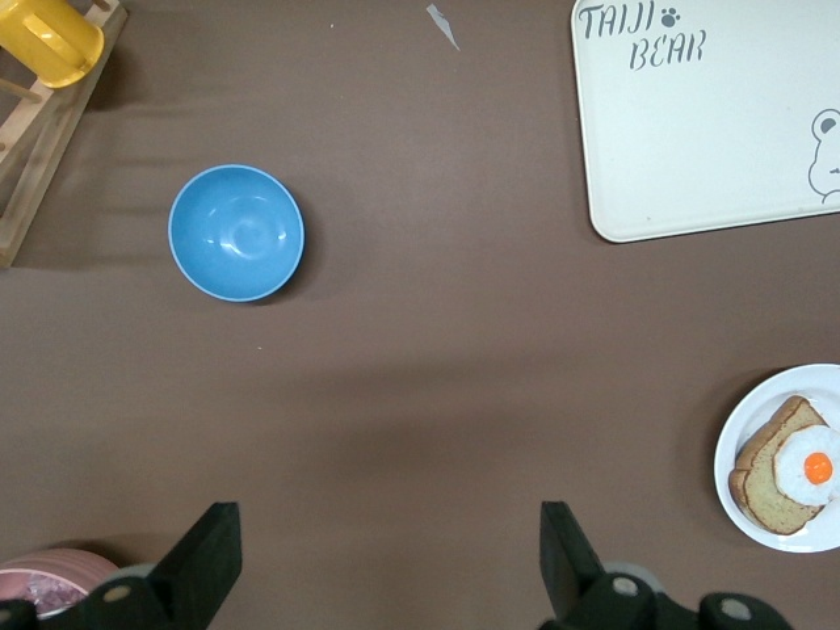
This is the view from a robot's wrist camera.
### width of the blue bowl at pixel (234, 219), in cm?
13.6 cm

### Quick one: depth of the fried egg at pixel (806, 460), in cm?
54.4 cm

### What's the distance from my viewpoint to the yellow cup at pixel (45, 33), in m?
0.441 m

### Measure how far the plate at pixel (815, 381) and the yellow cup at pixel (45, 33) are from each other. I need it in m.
0.837 m

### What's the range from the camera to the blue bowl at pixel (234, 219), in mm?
546 mm

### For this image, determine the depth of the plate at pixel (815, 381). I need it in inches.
22.1 in

